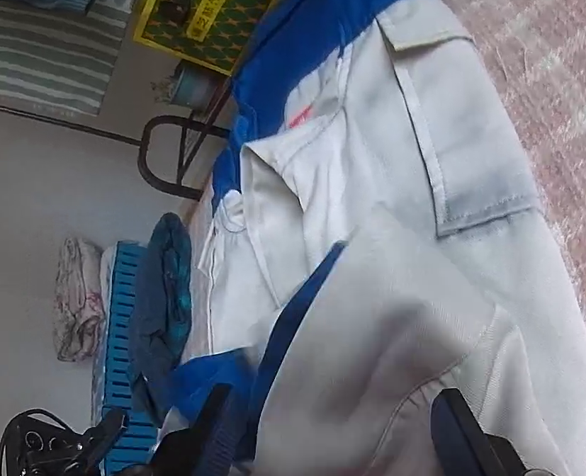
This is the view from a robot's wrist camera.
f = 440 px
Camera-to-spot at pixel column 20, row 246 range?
86.1 inches

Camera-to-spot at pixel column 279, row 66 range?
17.5 inches

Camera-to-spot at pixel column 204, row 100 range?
44.2 inches

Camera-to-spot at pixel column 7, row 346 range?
90.2 inches

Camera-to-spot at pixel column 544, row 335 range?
5.5 inches

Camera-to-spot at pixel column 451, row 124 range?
7.7 inches

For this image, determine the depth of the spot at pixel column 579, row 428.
4.6 inches

